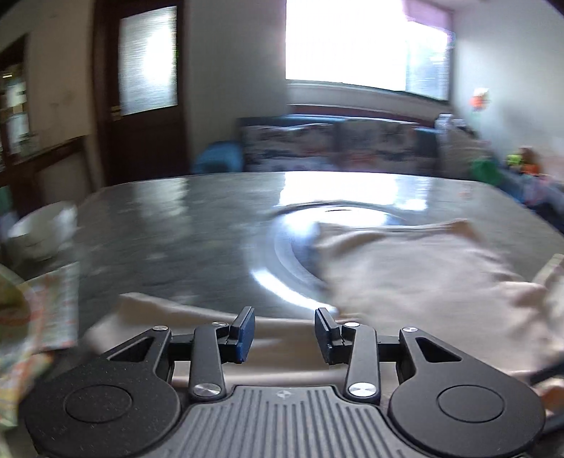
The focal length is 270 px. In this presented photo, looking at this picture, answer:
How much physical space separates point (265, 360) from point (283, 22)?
2.258 meters

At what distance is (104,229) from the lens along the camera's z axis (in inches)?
16.01

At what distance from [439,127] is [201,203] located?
2.451 m

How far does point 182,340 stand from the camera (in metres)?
0.091

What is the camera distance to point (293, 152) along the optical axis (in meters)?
1.801

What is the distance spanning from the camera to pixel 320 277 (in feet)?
0.978

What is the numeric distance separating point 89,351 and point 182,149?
2.146m

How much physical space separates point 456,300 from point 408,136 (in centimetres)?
201.9

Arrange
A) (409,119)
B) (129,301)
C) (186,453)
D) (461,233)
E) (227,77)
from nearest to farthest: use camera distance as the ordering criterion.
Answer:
(186,453) < (129,301) < (461,233) < (227,77) < (409,119)

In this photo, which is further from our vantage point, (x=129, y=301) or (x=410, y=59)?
(x=410, y=59)

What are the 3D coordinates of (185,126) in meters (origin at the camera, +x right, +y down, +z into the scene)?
(-0.759, -0.821, 1.906)

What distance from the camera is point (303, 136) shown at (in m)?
1.812

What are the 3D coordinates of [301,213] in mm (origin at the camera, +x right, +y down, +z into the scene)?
(32, -27, 453)

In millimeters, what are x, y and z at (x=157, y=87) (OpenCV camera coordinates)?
(-1130, -1311, 2000)

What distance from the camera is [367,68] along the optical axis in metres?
2.503

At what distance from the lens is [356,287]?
269 mm

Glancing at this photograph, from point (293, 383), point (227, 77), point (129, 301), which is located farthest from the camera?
point (227, 77)

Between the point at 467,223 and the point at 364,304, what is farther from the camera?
the point at 467,223

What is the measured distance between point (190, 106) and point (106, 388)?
7.073 feet

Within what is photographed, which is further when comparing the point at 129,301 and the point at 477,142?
the point at 477,142

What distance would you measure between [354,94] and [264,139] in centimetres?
139.3

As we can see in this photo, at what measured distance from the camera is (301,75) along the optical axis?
249.4 centimetres

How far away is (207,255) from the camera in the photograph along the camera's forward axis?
1.115 feet
